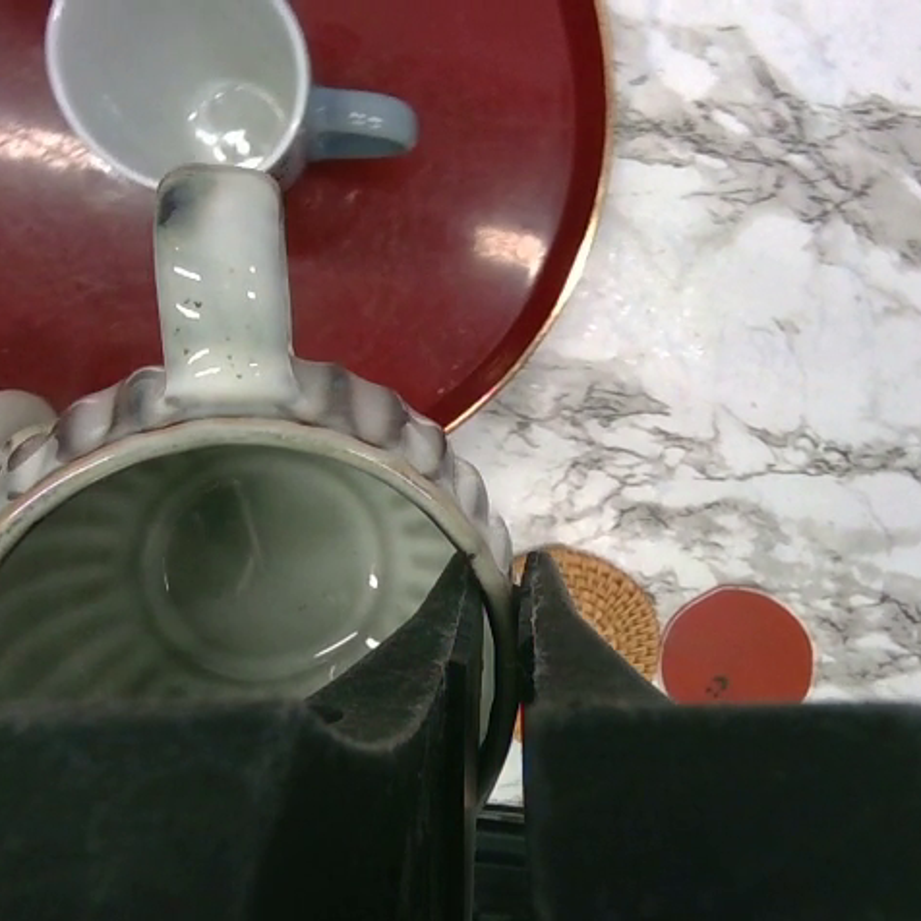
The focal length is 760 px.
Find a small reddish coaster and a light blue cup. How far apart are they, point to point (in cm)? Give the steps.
Small reddish coaster: pixel (736, 647), depth ≈ 37.7 cm
Light blue cup: pixel (190, 82), depth ≈ 27.2 cm
Difference in the image plane ≈ 32.1 cm
Depth difference = 37.7 − 27.2 = 10.5 cm
Straight-line distance = √(difference in the image plane² + depth difference²) = √(32.1² + 10.5²) = 33.8 cm
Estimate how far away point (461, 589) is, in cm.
12.0
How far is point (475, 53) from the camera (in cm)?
30.4
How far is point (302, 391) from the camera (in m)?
0.116
